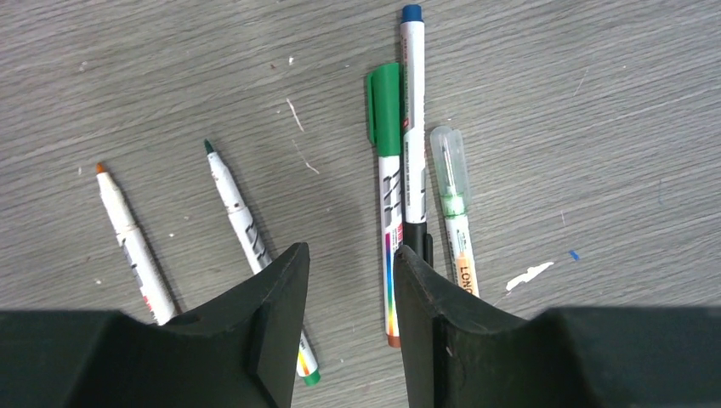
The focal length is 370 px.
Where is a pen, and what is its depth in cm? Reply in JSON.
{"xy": [239, 212], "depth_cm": 17.3}
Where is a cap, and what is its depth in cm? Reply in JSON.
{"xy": [383, 78], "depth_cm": 16.5}
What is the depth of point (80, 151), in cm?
17.0
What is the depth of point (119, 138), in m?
0.171
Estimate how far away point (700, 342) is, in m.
0.033
